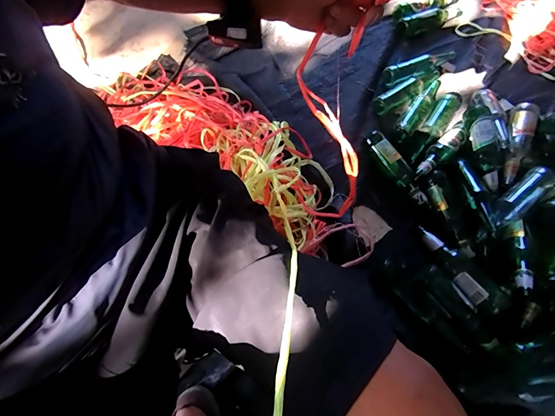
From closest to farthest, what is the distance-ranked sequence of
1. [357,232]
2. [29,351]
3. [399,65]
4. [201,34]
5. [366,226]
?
[29,351] → [357,232] → [366,226] → [399,65] → [201,34]

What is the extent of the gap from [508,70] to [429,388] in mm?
1360

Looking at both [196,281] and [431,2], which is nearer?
[196,281]

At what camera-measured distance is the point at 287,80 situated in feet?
3.460

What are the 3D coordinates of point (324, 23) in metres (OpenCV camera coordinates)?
(0.066, -0.258, 0.427)

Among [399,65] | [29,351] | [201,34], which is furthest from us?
[201,34]

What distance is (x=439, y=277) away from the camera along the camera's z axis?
74.6 cm

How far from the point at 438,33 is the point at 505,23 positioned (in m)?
0.273

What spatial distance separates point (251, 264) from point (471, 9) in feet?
4.923

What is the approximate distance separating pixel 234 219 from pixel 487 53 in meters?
1.267

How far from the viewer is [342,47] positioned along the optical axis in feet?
3.662

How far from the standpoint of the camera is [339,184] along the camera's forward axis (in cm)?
89.1

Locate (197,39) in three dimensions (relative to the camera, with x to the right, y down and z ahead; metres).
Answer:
(-0.290, -0.612, 1.113)

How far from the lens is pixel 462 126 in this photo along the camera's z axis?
2.989 feet

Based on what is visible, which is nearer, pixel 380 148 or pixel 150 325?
pixel 150 325

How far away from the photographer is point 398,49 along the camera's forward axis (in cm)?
112.4

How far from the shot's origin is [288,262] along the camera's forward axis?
0.312 meters

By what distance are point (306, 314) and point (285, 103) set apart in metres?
0.862

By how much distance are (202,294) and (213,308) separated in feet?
0.061

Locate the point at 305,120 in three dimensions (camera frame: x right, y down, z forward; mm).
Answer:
(93, -288, 1006)

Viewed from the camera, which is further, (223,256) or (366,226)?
(366,226)

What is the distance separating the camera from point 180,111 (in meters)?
0.875

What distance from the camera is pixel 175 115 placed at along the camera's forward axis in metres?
0.876
